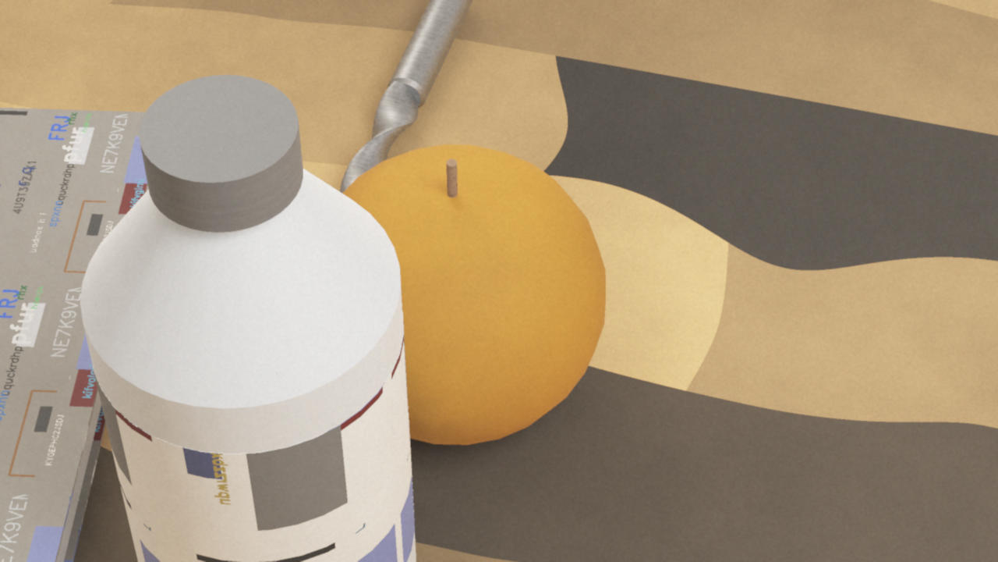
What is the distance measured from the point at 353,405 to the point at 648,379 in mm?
138

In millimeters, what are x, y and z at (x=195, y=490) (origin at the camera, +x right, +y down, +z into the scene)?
(-62, 43, 405)

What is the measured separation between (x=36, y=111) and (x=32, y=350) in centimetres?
9.2

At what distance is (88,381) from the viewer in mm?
499

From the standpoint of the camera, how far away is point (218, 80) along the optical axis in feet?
1.256

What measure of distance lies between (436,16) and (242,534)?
0.232 m

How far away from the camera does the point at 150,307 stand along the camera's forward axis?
38.3 cm

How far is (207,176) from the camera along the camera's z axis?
0.365 metres

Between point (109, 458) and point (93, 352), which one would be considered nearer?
point (93, 352)

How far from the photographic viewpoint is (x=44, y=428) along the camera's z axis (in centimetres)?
48.9

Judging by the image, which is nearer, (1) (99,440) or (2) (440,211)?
(2) (440,211)

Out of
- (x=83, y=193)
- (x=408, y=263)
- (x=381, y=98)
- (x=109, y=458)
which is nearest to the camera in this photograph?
(x=408, y=263)

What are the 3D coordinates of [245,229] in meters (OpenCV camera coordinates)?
(-0.048, -0.010, 0.376)

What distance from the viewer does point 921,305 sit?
1.757 feet

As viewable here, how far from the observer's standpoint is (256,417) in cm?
38.6

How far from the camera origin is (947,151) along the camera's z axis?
0.577 metres

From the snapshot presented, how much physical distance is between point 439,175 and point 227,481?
105 mm
